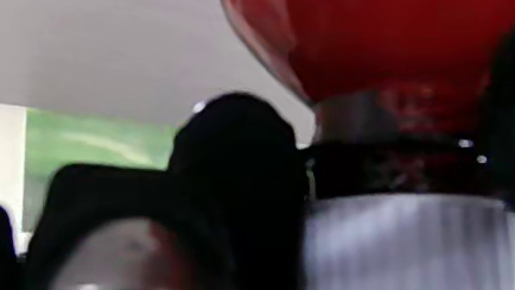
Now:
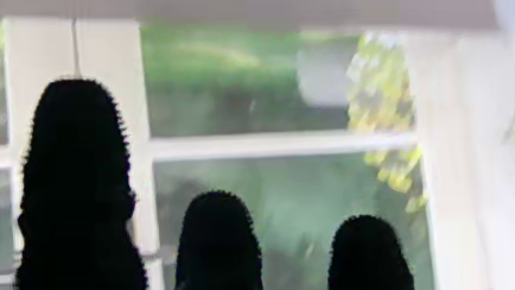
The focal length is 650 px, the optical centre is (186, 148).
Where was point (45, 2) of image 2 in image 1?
out of view
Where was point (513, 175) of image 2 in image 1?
out of view
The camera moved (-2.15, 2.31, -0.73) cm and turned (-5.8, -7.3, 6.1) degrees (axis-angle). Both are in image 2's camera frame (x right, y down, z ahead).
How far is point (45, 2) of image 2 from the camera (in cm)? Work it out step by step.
In image 1: out of view, so can't triangulate
Depth ≈ 37.7 cm
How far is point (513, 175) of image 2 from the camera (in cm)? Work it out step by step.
In image 1: out of view, so can't triangulate
Depth ≈ 49.6 cm
